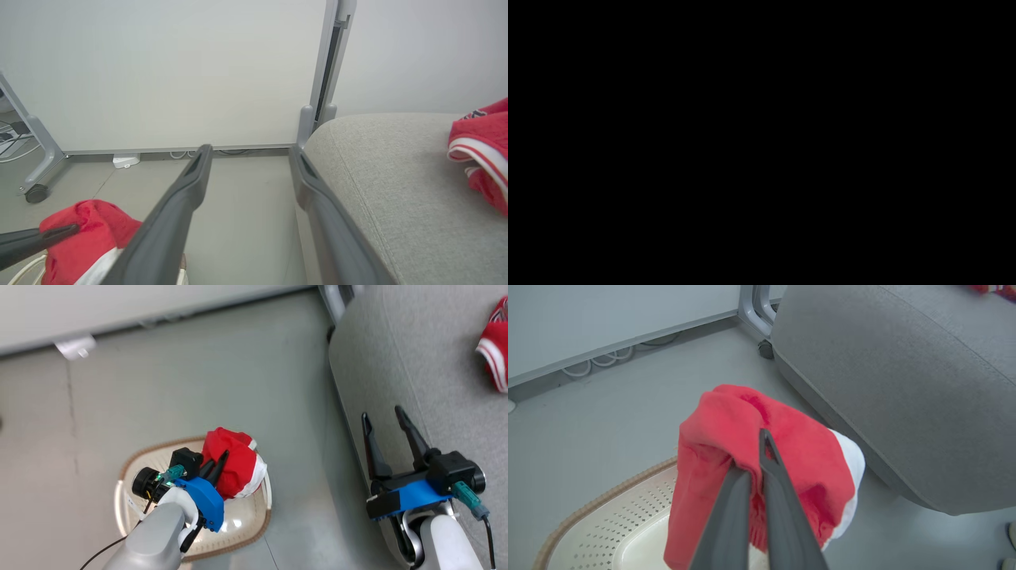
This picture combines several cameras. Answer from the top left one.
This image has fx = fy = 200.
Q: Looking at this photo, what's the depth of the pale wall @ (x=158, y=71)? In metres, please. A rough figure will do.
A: About 0.56 metres.
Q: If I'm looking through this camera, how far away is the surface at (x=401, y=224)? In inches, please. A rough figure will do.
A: About 8 inches.
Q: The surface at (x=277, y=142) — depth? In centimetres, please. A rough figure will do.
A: About 74 centimetres.
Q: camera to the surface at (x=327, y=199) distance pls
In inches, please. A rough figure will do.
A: About 3 inches.
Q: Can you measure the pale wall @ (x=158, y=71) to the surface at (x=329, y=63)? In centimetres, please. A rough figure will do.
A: About 50 centimetres.
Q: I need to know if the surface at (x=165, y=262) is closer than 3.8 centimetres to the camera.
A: No.
